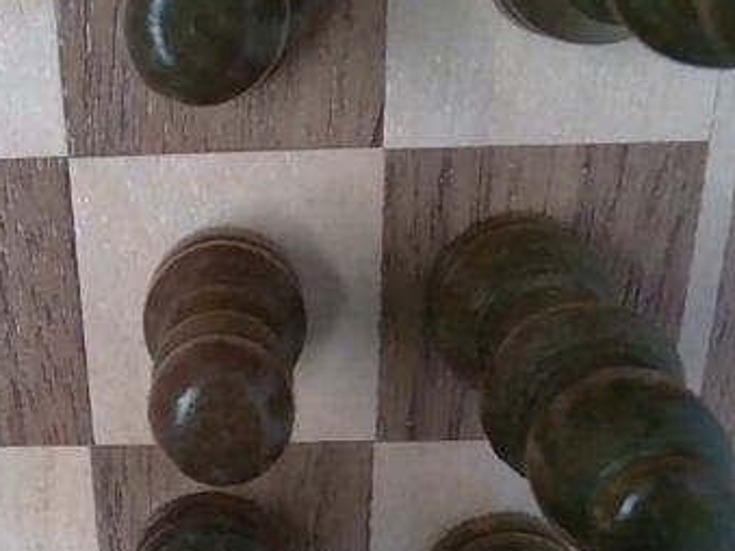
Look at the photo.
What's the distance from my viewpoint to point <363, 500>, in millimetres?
About 101 millimetres.
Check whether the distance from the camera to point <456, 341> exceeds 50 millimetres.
Yes.
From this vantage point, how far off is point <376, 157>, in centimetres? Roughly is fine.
About 9 centimetres.
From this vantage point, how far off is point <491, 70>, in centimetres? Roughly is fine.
About 9 centimetres.
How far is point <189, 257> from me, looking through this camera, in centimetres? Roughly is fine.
About 8 centimetres.
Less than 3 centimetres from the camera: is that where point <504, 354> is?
No.
